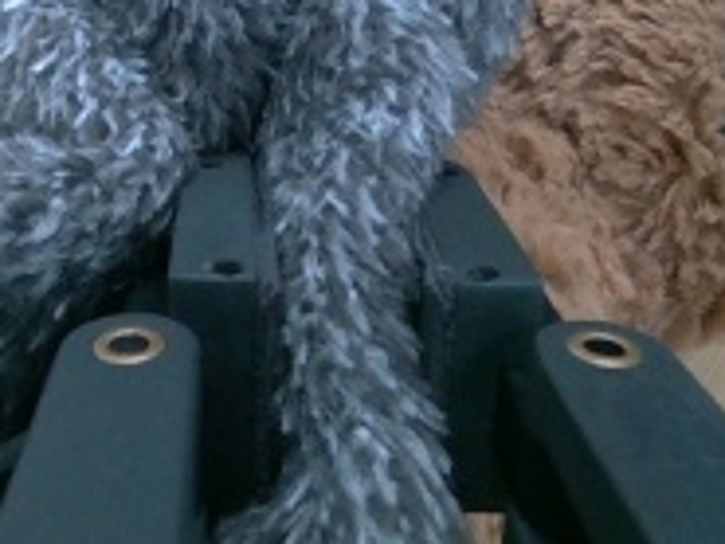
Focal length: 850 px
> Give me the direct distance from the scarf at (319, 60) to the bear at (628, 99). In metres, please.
approx. 0.087 m
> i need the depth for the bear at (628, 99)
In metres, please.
approx. 0.166 m
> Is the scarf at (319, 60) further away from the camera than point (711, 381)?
no
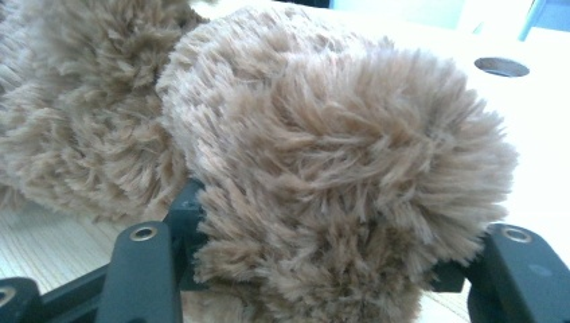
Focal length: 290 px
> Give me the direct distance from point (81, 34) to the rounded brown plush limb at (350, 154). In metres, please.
approx. 0.112 m
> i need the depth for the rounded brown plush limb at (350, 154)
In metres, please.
approx. 0.068 m
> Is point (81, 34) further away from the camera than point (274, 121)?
yes
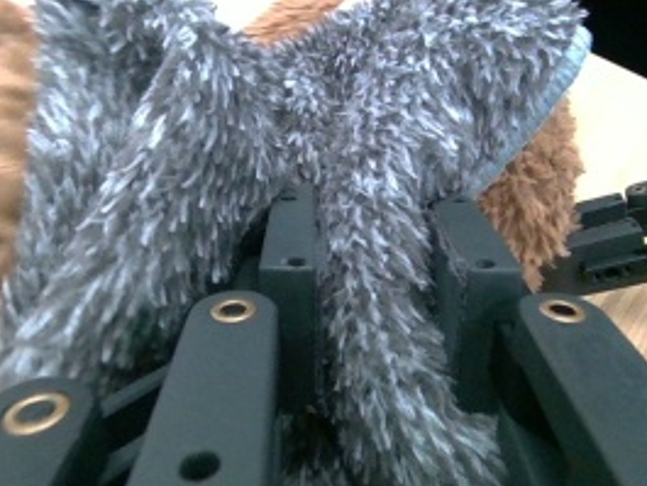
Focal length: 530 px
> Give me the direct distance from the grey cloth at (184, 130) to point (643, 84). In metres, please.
approx. 0.395 m
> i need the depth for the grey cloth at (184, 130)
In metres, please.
approx. 0.092 m
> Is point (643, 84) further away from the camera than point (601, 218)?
yes
